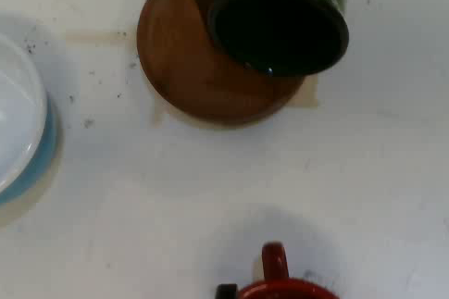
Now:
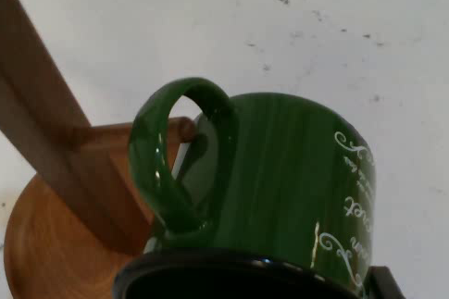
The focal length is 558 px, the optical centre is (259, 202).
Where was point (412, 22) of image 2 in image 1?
out of view
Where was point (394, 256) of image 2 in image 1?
[438, 19]
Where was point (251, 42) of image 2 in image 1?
out of view
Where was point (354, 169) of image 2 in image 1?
out of view
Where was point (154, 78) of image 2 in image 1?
out of view
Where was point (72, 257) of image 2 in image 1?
[191, 60]
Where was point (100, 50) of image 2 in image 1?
out of view
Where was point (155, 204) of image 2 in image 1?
out of view
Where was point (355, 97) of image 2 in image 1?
out of view
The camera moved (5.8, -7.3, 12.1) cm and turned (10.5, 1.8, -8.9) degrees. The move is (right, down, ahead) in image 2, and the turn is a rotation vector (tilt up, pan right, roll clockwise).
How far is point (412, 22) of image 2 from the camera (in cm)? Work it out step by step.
In image 1: out of view, so can't triangulate
Estimated depth ≈ 42.7 cm
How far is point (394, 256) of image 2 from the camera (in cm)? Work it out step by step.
In image 1: (438, 19)
Lens distortion: small
Without the rotation = (438, 19) rotated by (-10.5, -1.8, 8.9) degrees = (430, 155)
Disparity in y = 155 - 256 = -101 px
Pixels from centre = 155 - 202 = -47 px
Depth = (focal length × move down - pixels from centre × move ahead) / disparity = (558 × (-7.3) - (-47) × 12.1) / (-101) = (-4073.4 - (-568.7)) / (-101) = -3504.7 / (-101) = 34.7 cm
